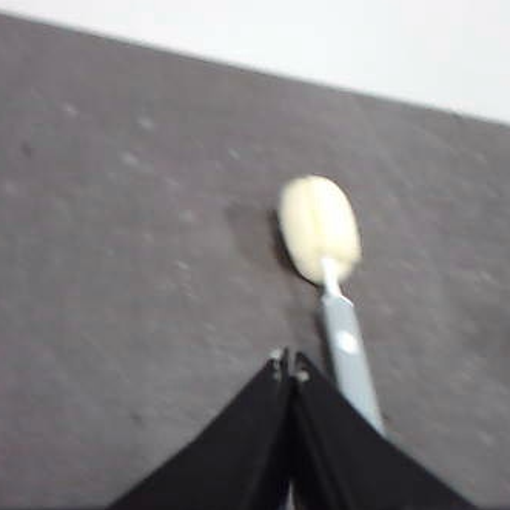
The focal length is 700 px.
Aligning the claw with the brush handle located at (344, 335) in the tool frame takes 3 centimetres right and 13 centimetres down.
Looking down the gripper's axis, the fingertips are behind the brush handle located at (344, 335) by 27 centimetres.
